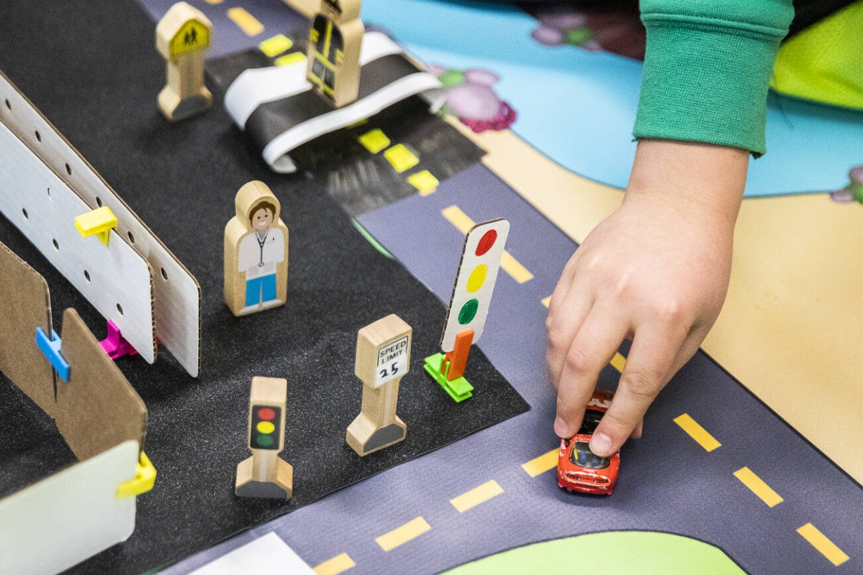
<question>ok so the wooden traffic light toy at (468, 306) or the wooden figure with stethoscope, which is the big one
A. the wooden traffic light toy
B. the wooden figure with stethoscope</question>
<answer>A.</answer>
<question>Tell me how far it is between the green knit cuff at (705, 83) and the wooden traffic light toy at (468, 306).
A. 8.5 cm
B. 17.3 cm
C. 6.0 cm
D. 12.1 cm</question>
<answer>B.</answer>
<question>check: width of the wooden figure with stethoscope < 2 cm?
A. No
B. Yes</question>
<answer>A.</answer>
